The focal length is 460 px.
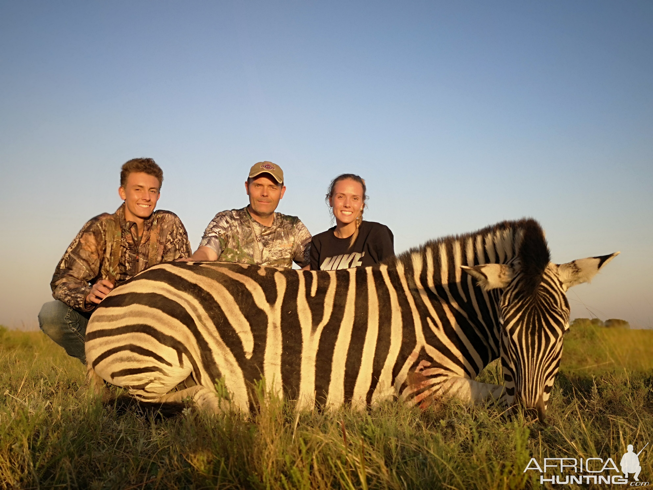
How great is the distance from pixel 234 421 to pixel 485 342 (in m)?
2.24

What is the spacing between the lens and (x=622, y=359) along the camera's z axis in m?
6.07

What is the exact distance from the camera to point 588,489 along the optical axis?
7.51 ft

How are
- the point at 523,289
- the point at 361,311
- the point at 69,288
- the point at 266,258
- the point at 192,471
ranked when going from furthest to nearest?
the point at 266,258
the point at 69,288
the point at 361,311
the point at 523,289
the point at 192,471

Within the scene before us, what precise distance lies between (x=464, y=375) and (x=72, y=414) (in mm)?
3074

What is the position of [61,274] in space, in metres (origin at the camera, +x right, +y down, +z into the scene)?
(-3.02, 0.33, 5.21)

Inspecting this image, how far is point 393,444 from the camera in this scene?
259 cm

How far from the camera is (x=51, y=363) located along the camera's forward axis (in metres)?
6.05

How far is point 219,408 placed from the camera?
10.5 feet

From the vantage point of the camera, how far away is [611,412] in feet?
12.9

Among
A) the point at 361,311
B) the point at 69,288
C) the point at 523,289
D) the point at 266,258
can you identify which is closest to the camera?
the point at 523,289

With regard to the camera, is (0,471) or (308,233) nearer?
(0,471)

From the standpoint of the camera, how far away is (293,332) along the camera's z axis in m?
3.87

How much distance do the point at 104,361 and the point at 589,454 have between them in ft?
11.9

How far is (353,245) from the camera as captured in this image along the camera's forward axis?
6.41 metres

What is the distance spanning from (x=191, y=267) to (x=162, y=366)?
0.89 m

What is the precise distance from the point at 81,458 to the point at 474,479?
85.0 inches

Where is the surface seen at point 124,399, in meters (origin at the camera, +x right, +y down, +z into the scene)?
(-1.69, 1.29, 3.82)

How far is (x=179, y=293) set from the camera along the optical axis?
391 cm

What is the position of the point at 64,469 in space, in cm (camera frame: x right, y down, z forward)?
(-140, 120, 244)

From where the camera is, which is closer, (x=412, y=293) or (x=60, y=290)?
(x=412, y=293)

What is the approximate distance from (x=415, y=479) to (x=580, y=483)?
2.78 ft
